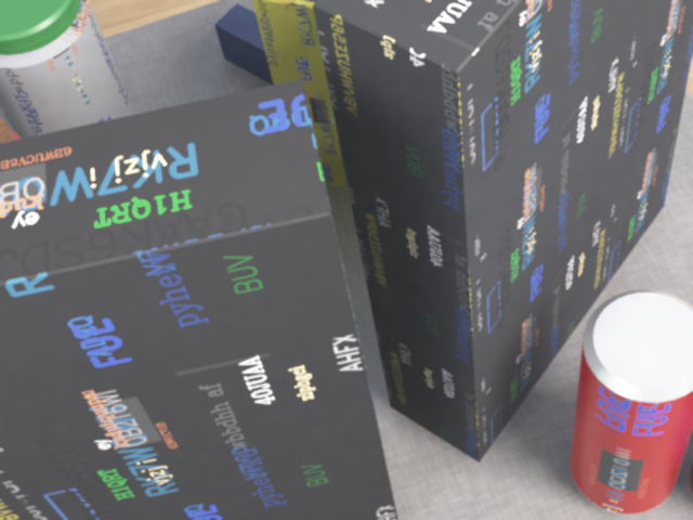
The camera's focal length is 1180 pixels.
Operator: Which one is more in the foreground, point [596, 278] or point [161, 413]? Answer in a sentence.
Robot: Point [161, 413] sits closer.
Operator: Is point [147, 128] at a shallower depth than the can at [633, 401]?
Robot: yes
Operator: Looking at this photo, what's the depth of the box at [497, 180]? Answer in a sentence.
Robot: The box at [497, 180] sits about 0.433 metres away.
